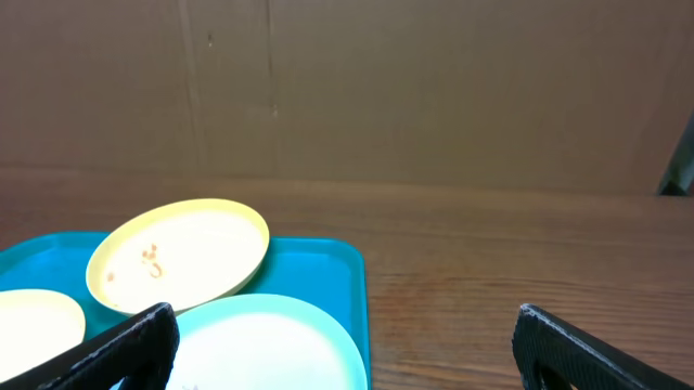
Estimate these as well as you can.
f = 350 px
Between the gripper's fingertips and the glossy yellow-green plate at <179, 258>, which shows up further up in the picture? The glossy yellow-green plate at <179, 258> is further up in the picture.
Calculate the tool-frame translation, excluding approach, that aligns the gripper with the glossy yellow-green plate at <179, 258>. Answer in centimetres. The in-plane displacement from the gripper axis to the glossy yellow-green plate at <179, 258> amounts to 19.2 cm to the left and 16.5 cm down.
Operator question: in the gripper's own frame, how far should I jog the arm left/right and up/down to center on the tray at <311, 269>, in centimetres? To center the tray at <311, 269> on the tool axis, the gripper moves 3.8 cm to the left and 17.2 cm down.
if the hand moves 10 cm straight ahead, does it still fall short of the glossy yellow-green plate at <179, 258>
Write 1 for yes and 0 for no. 1
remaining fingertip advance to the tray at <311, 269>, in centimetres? I'd say 25.5 cm.
